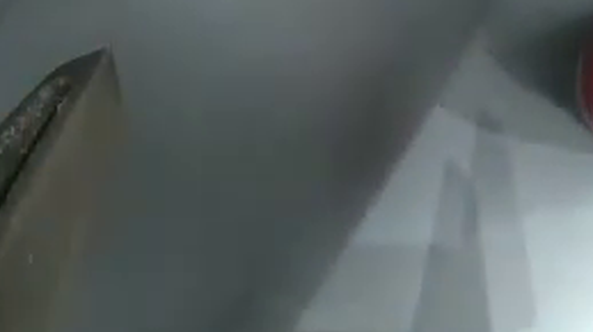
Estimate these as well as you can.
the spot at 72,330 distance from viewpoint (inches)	9
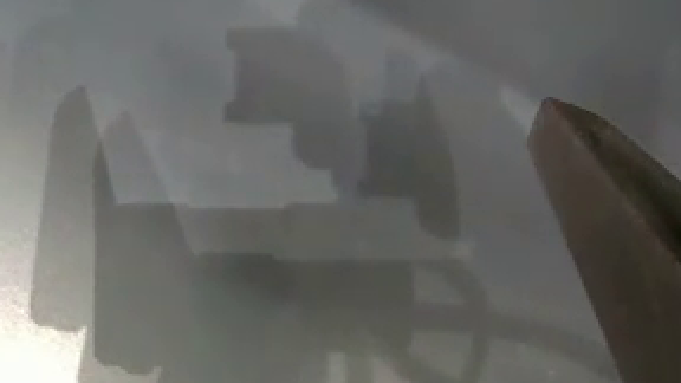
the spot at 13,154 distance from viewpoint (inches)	8
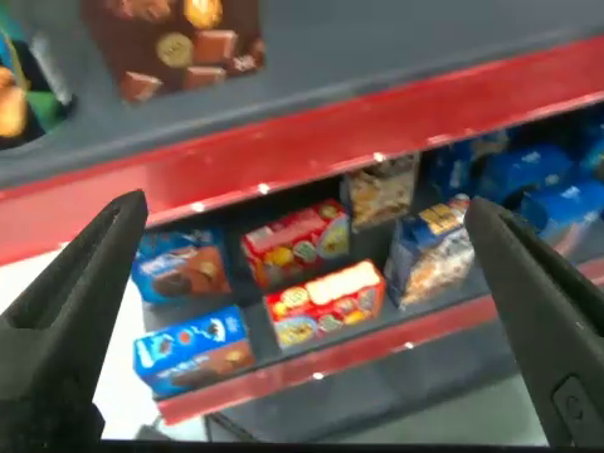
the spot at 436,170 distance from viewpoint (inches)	27
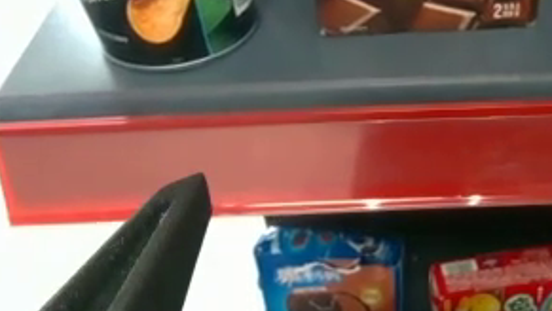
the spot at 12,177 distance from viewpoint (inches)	11
